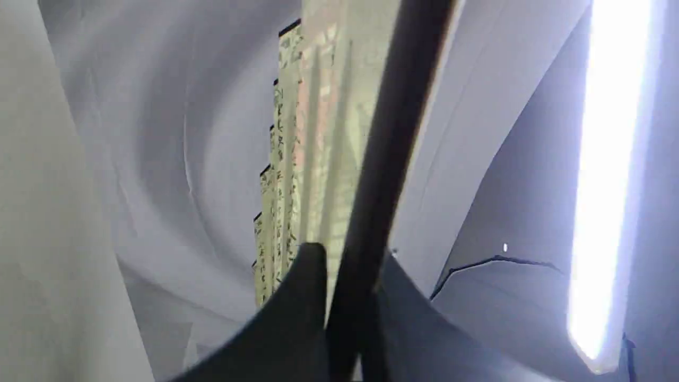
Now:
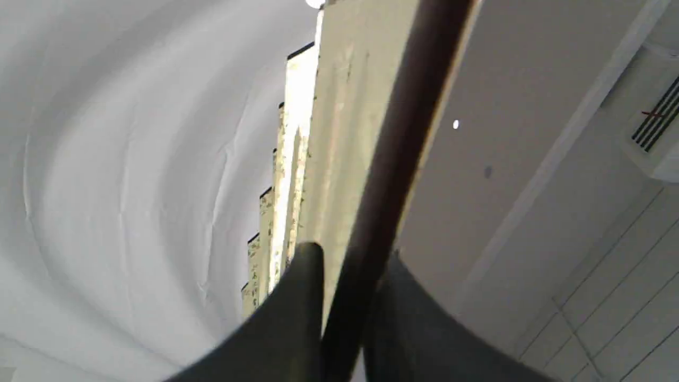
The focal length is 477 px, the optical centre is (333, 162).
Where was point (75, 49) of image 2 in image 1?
[218, 31]
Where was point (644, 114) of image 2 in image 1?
out of view
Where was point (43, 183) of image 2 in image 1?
[202, 160]
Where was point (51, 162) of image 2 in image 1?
[207, 140]
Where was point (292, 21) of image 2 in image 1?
out of view
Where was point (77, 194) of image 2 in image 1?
[231, 168]
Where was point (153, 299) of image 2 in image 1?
hidden
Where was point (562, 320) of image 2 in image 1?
out of view
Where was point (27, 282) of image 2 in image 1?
[196, 249]
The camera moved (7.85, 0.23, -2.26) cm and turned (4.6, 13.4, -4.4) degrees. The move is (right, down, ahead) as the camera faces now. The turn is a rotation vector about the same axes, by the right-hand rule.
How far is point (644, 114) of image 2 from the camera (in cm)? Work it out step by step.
Same point in image 1: out of view, so can't triangulate
Depth ≈ 238.7 cm
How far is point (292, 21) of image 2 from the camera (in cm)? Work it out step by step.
Same point in image 1: out of view, so can't triangulate
Depth ≈ 126.7 cm
